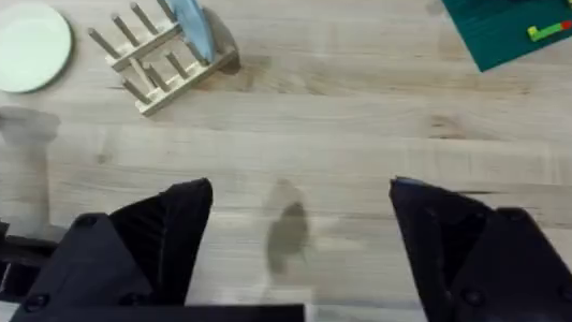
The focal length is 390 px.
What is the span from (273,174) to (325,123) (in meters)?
0.081

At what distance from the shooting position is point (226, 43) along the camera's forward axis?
462 mm

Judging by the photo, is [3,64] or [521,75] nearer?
[521,75]

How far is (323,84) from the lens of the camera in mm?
445

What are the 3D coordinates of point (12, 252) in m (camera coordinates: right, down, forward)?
(-0.233, 0.078, 0.342)

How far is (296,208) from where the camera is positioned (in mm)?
419

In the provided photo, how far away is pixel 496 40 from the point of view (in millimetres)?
439

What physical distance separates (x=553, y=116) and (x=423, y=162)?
0.153 m

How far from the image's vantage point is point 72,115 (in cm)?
45.8

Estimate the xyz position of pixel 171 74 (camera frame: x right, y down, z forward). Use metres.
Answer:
(-0.133, -0.101, 0.461)

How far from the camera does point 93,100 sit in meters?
0.460

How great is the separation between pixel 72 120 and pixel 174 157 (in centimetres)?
12.9

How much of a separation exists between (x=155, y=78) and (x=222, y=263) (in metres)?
0.209

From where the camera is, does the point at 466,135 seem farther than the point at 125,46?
No

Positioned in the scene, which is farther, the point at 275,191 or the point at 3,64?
the point at 3,64

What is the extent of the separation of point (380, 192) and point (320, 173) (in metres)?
0.067

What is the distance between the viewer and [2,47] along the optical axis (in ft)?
1.567

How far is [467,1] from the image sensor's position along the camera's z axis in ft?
1.475

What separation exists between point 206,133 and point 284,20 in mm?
162

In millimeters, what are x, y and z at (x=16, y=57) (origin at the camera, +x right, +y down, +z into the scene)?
(-318, -123, 474)

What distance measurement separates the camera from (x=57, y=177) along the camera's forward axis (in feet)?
1.460
